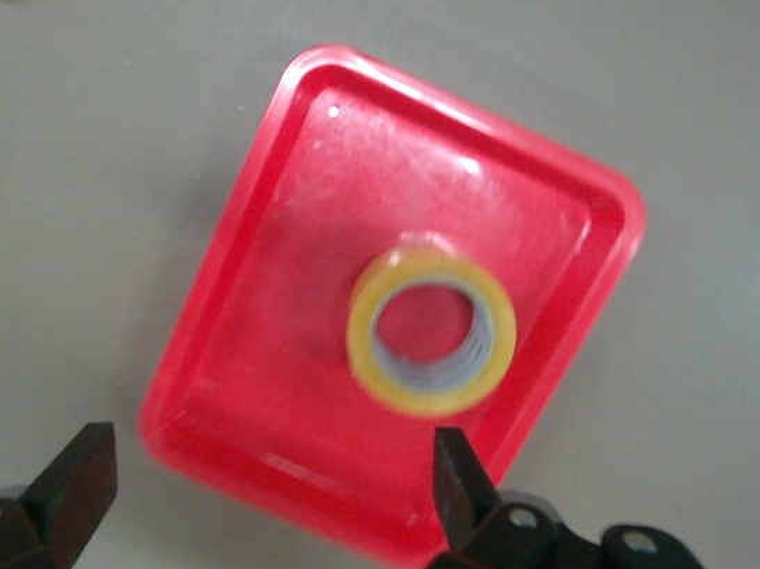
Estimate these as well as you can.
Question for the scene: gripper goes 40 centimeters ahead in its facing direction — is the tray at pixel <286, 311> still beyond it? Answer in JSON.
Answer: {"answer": false}
